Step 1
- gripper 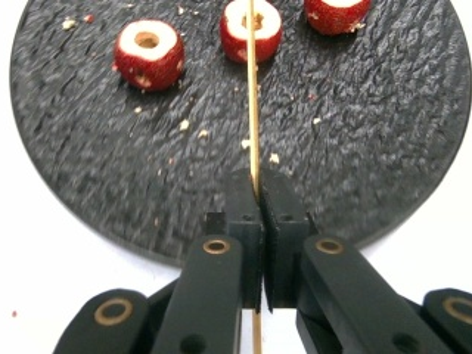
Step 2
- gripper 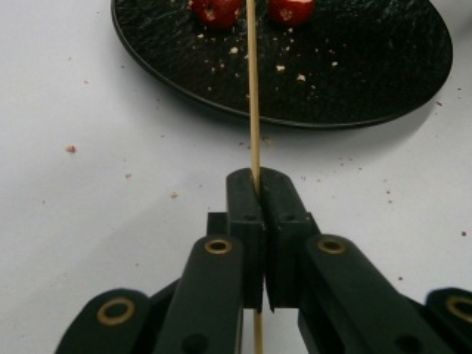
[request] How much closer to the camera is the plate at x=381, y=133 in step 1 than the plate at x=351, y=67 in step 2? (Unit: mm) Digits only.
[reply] 49
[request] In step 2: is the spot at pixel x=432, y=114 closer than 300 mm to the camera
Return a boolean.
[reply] true
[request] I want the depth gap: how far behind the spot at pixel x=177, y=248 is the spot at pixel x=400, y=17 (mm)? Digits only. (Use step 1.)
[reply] 46
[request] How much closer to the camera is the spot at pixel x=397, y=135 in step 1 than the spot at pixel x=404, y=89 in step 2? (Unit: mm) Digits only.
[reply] 32
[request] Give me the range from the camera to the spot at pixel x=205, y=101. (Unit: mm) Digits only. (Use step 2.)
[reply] 146
